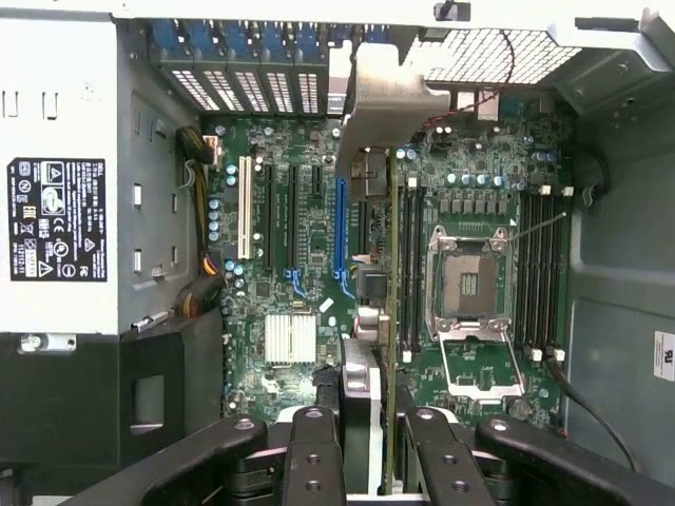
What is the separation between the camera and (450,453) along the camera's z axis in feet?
0.29

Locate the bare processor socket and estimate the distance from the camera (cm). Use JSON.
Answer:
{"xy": [464, 278], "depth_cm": 36.7}

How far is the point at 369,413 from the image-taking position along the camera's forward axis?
0.12 metres

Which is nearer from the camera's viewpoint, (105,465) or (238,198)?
(105,465)

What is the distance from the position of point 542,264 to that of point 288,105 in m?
0.26

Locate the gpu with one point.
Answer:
(371,105)

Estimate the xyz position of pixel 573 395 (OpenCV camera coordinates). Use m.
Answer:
(0.190, 0.111, 0.330)

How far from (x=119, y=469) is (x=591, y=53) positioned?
0.37 metres

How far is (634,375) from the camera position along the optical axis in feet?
0.96

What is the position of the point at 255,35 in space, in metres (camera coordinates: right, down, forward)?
(-0.048, -0.132, 0.245)

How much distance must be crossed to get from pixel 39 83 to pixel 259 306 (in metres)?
0.22

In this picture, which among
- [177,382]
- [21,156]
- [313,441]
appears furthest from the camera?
[177,382]

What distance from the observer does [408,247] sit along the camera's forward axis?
36.2 cm

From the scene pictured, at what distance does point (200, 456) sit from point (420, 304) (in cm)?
29.7

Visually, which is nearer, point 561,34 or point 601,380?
point 561,34

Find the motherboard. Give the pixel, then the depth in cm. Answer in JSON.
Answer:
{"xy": [475, 158], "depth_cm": 36.4}

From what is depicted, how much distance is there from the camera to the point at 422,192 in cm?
35.2

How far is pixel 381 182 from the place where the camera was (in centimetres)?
13.1

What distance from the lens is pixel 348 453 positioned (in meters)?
0.12

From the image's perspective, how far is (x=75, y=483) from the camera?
226 millimetres
